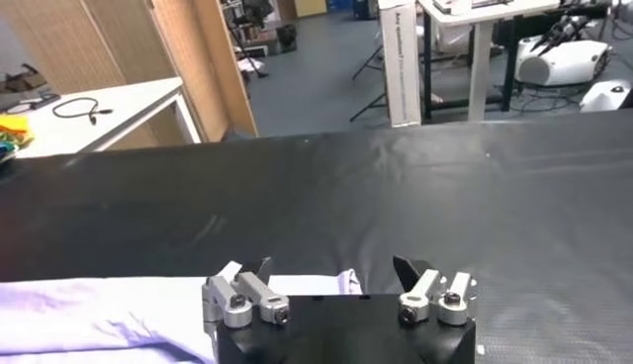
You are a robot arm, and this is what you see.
Input: Is the point at (268, 38) more remote from the camera than the point at (511, 138)?
1: Yes
2: No
Output: 1
Input: Depth to the point at (585, 288), please.
1: 13 cm
2: 6 cm
3: 27 cm
Output: 3
Input: depth of the point at (311, 232)
1: 78 cm
2: 158 cm
3: 321 cm
4: 38 cm
Output: 4
Input: What's the range from the camera to the point at (615, 44)?
1: 120 cm
2: 27 cm
3: 255 cm
4: 57 cm
Output: 3
Input: Find the depth of the point at (502, 183).
1: 15 cm
2: 9 cm
3: 39 cm
4: 24 cm
Output: 3
Input: What is the true 3D distance from the point at (370, 184) to the point at (311, 232)?
1: 6 cm
2: 11 cm
Output: 2
Input: depth of the point at (370, 184)
1: 27 cm
2: 44 cm
Output: 2
